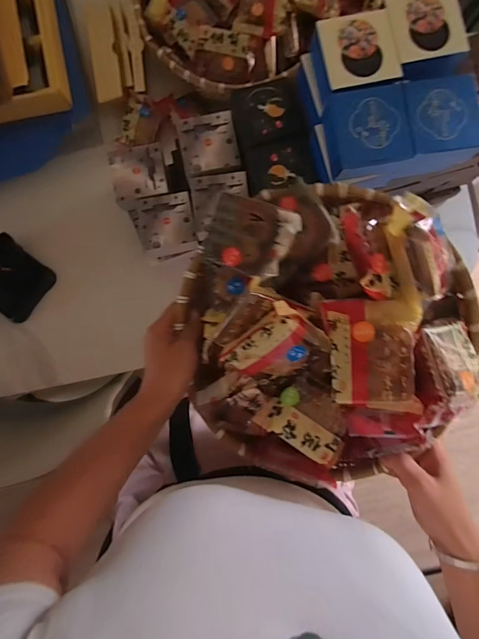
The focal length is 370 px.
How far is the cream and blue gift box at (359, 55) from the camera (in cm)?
45.2
